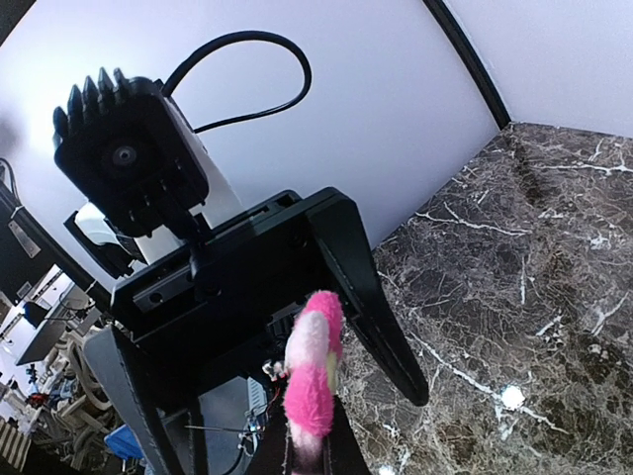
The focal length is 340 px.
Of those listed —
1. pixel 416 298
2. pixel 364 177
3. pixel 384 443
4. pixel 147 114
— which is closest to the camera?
pixel 147 114

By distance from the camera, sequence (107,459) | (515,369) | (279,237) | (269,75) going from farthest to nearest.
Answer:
1. (107,459)
2. (269,75)
3. (515,369)
4. (279,237)

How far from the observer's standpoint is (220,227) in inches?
5.91

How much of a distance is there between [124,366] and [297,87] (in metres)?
0.623

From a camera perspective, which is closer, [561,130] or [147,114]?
[147,114]

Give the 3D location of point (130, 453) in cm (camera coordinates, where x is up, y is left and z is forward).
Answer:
(-54.1, 44.5, 65.2)

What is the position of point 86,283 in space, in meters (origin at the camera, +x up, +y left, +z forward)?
(-0.104, 0.507, 0.661)

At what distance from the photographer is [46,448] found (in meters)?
2.069

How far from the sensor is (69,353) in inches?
77.15

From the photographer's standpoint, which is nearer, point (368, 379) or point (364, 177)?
point (368, 379)

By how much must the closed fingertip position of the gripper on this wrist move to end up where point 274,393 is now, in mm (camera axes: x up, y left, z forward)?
(-233, 61, 484)

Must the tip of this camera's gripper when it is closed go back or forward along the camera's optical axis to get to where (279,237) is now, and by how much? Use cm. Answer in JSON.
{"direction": "forward", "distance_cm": 4.6}

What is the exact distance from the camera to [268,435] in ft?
0.229

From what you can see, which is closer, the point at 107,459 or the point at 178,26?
the point at 178,26

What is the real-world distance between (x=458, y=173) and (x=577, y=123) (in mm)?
296

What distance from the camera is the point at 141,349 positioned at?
13.8 cm

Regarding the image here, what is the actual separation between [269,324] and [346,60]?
2.046ft

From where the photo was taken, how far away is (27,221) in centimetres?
58.0

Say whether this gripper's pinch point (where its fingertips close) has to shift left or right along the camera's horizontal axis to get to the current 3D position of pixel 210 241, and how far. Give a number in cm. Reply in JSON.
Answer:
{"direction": "left", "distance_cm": 4.3}

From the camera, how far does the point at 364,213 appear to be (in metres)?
0.743

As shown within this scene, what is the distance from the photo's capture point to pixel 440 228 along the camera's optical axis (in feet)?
2.024

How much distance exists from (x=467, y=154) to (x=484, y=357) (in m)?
0.541

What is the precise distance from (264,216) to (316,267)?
34 mm

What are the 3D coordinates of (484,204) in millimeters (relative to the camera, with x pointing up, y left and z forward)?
(63, -329, 571)

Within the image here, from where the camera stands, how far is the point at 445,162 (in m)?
0.737

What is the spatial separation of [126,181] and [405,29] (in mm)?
739

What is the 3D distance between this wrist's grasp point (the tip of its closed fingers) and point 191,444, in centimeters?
6.3
